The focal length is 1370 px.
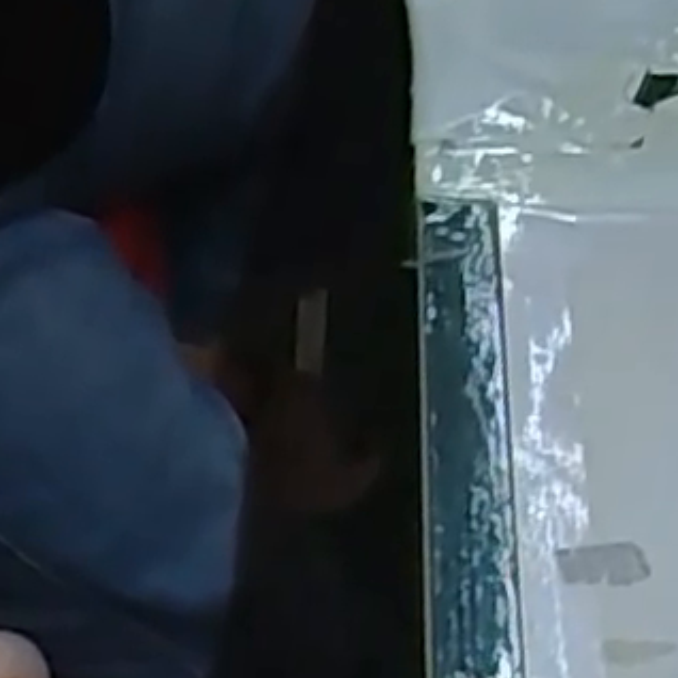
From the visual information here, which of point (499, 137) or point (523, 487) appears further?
point (499, 137)

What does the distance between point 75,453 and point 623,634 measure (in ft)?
1.256

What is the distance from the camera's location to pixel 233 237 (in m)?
0.902

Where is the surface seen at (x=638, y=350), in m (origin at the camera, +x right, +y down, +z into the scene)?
(0.090, 0.004, 0.407)

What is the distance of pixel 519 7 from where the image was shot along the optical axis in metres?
0.530

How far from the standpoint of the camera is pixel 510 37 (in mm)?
512

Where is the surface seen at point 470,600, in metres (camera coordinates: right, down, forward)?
(0.034, 0.067, 0.345)

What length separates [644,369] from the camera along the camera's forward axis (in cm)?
40.3

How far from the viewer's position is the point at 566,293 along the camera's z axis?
42.3 cm

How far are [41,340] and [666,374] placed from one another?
1.153 ft

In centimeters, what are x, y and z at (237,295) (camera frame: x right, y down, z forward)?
(-6.9, -2.9, 95.4)

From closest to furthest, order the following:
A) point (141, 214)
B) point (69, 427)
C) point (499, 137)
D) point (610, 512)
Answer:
point (610, 512) → point (499, 137) → point (69, 427) → point (141, 214)

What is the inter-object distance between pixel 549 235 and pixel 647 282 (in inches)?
1.51

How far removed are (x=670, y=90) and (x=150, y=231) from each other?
44.6 cm

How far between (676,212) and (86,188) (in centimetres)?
49.2

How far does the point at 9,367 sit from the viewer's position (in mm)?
656

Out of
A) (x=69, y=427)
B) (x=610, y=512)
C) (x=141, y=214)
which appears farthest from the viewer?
(x=141, y=214)

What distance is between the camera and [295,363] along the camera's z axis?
1.136 m

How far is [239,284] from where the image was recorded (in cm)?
94.6

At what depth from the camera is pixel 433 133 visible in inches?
18.64

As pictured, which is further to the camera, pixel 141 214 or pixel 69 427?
pixel 141 214

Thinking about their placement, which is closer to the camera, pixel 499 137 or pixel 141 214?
pixel 499 137
